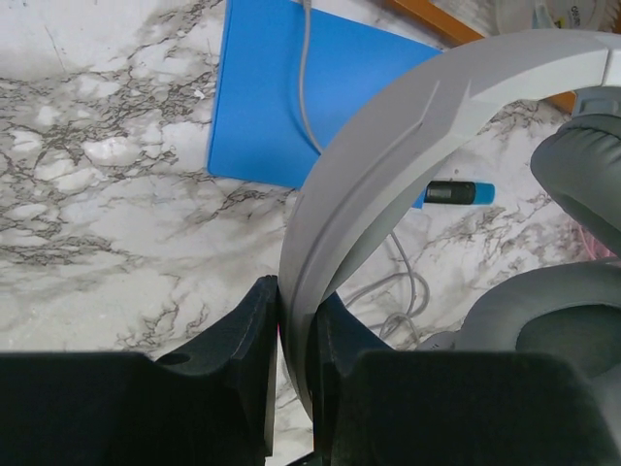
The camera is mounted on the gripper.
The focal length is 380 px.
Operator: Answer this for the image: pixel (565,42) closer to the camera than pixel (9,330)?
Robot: Yep
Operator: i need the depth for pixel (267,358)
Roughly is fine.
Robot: The camera sees pixel (267,358) at a depth of 10 centimetres.
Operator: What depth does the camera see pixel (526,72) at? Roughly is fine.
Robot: From the viewpoint of this photo, pixel (526,72) is 9 centimetres away.
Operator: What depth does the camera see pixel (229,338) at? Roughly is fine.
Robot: The distance between the camera and pixel (229,338) comes out to 9 centimetres.
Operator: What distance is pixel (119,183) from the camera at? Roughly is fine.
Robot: The scene depth at pixel (119,183) is 31 centimetres.
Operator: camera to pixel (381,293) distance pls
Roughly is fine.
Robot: Pixel (381,293) has a depth from the camera of 44 centimetres.
